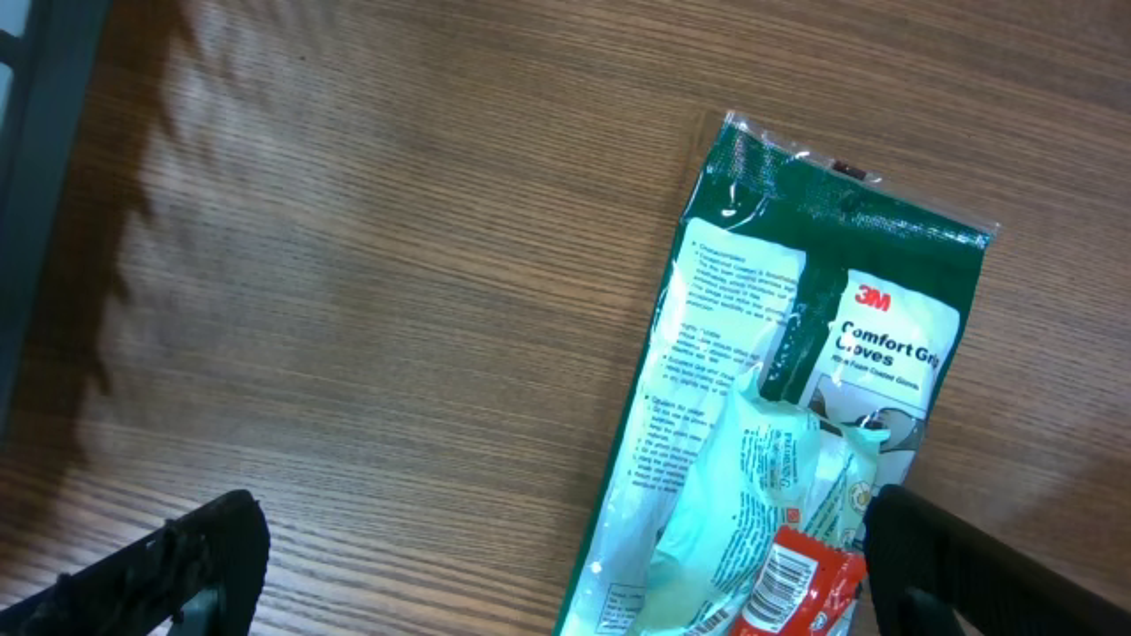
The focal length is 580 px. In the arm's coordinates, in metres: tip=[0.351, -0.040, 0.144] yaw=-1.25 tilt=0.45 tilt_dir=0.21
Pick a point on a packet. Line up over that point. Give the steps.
Packet: pixel (815, 301)
Going straight down, the gripper lands at: (544, 395)
Gap right in the image ≈ 0.113 m
Gap up in the image ≈ 0.042 m
Image right, in the arm's axes = (cos(yaw), sin(yaw)) = (cos(-1.25), sin(-1.25)) = (0.315, -0.949)
Image up, in the arm's axes = (-sin(yaw), cos(yaw)) = (0.949, 0.315)
Move = gap right × image right + gap up × image up = 0.113 × (0.315, -0.949) + 0.042 × (0.949, 0.315) = (0.075, -0.094) m
Goal = tip + move = (0.351, -0.040) + (0.075, -0.094) = (0.426, -0.134) m
Distance to move = √(0.075² + (-0.094)²) = 0.120 m
Already lined up (within 0.02 m)? 0.120 ≥ 0.02, so no
